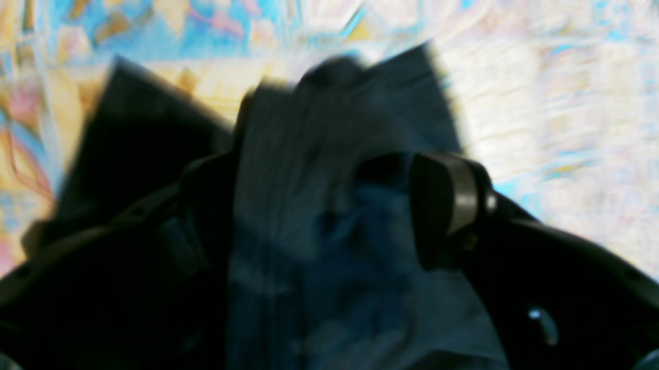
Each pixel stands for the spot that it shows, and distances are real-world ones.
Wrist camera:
Euclidean the spot at pixel [560, 54]–the spot at pixel [85, 217]	12.2 inches
Euclidean the spot at pixel [115, 97]–the spot at pixel [227, 71]	1.8 inches
Euclidean the spot at pixel [500, 37]–the spot at pixel [487, 154]	3.2 inches
farther from camera (the spot at pixel [487, 154] vs the spot at pixel [227, 71])	The spot at pixel [487, 154]
